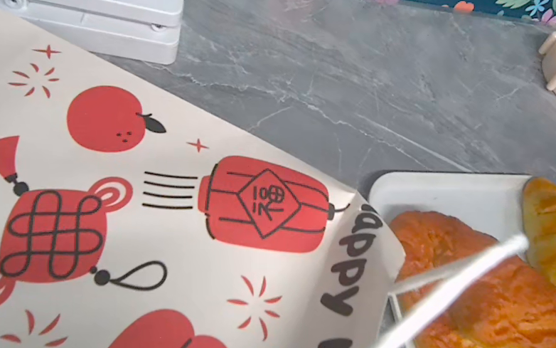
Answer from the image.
how far the spot at (x=124, y=12) from the spot at (x=539, y=110)
Give it in inches. Leave out the unit. Answer: 18.0
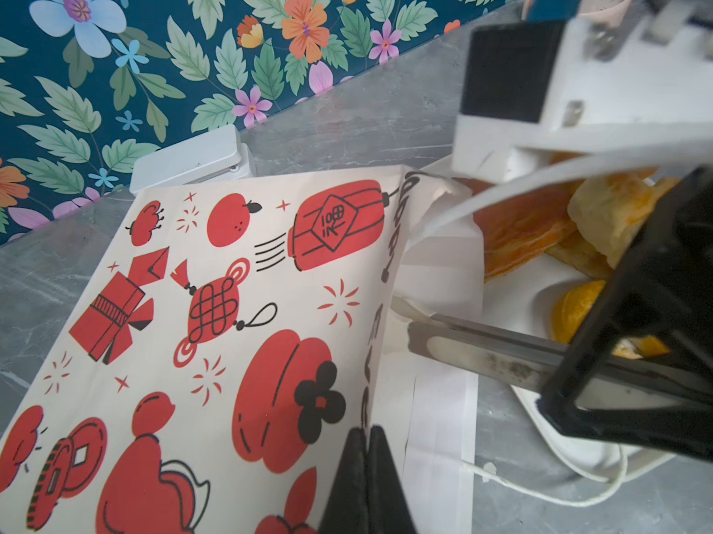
how far the spot at (x=635, y=58) from the spot at (x=537, y=328)
Give it in inches. Leave out the unit. Answer: 8.8
